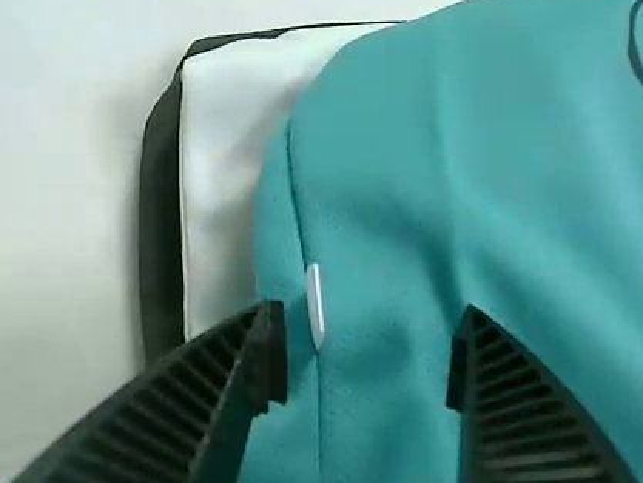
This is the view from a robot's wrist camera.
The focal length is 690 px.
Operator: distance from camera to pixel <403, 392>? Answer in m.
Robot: It's roughly 0.135 meters from the lens.
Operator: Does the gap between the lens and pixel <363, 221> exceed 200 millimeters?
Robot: no
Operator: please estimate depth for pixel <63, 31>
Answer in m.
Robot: Approximately 0.231 meters.
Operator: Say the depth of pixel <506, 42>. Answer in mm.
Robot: It's about 161 millimeters away.
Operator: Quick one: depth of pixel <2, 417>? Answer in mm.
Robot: That's 194 millimeters.
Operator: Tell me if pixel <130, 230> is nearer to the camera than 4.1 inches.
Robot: no
